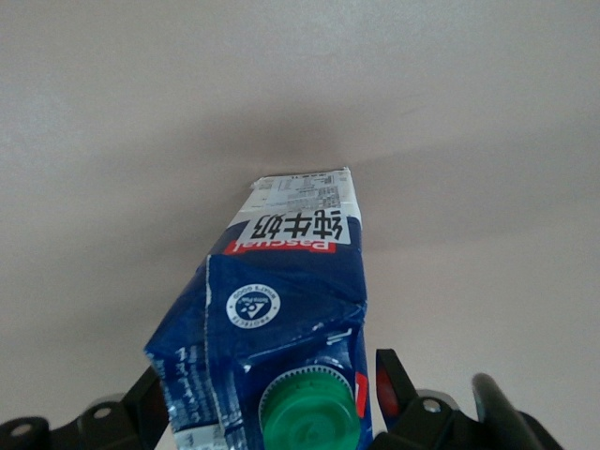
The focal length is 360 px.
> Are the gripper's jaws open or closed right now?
The gripper is open, with its jaws spread to either side of the carton.
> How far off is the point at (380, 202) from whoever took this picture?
~11.7 in
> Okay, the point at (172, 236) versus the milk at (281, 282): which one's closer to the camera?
The milk at (281, 282)
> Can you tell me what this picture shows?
A dented blue and white carton with a green cap and Chinese lettering sits between two black gripper jaws against a plain, pale surface.
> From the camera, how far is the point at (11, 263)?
~12.9 in
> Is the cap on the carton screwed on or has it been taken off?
The cap is on the carton.
